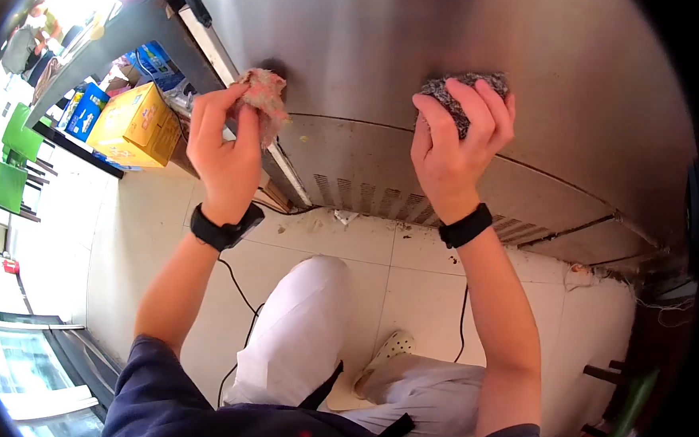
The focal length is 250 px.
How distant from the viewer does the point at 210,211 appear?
0.235m

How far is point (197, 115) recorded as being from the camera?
17.7 cm

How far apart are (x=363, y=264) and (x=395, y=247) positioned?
4.41 inches

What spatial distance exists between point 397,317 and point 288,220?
46.8 cm

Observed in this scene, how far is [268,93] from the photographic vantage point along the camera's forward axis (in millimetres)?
200

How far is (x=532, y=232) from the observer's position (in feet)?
1.621

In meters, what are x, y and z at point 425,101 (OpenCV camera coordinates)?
(0.065, -0.098, 0.183)

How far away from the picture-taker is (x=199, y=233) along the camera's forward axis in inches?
9.09

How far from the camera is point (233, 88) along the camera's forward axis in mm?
184

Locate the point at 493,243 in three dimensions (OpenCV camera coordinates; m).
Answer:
(0.167, 0.028, 0.247)

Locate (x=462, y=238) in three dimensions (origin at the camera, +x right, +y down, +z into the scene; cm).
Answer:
(12.9, 2.3, 25.8)

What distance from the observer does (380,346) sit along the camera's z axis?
26.73 inches

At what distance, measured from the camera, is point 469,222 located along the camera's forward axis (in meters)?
0.256

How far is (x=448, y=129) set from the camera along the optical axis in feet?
0.573

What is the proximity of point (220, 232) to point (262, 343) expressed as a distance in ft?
0.859
